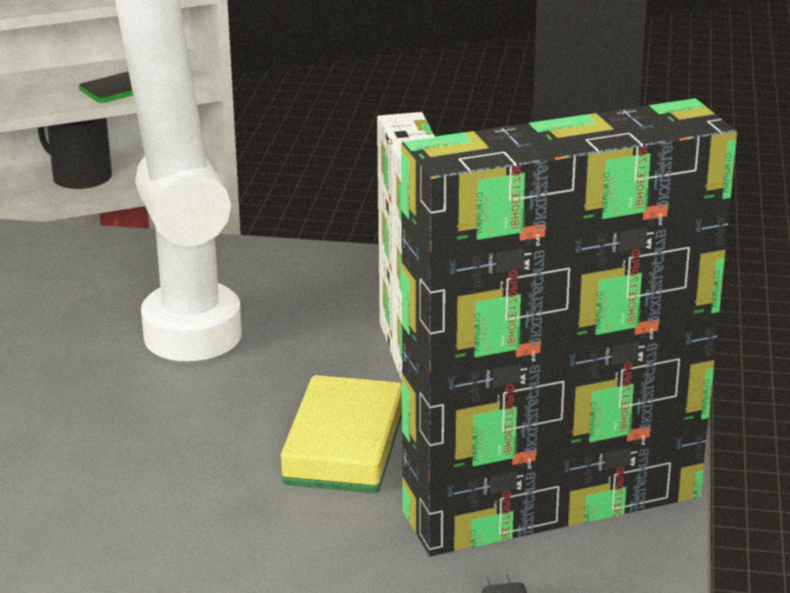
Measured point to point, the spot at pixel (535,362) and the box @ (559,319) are 32 mm apart.
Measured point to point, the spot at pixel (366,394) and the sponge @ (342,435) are 54 mm apart.
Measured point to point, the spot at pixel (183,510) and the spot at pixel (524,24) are 2859 mm apart.
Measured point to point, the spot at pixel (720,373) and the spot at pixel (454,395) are 1639 mm apart.
